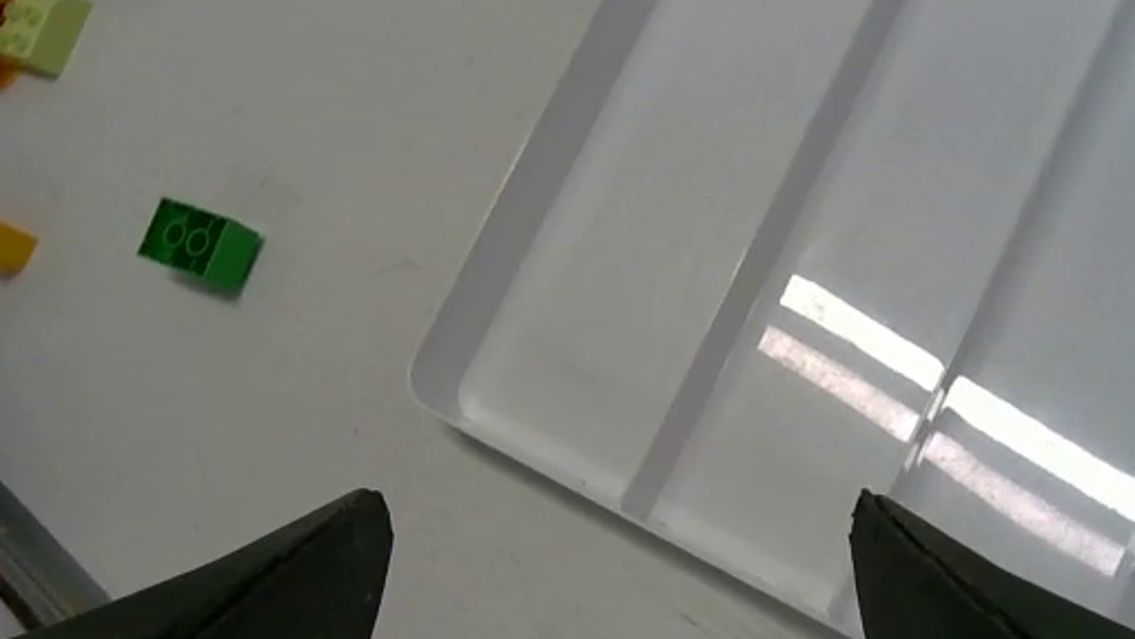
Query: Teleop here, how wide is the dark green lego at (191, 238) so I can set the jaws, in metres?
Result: 0.029 m.
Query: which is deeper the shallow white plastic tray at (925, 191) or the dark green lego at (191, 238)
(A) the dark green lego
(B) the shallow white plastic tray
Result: (A)
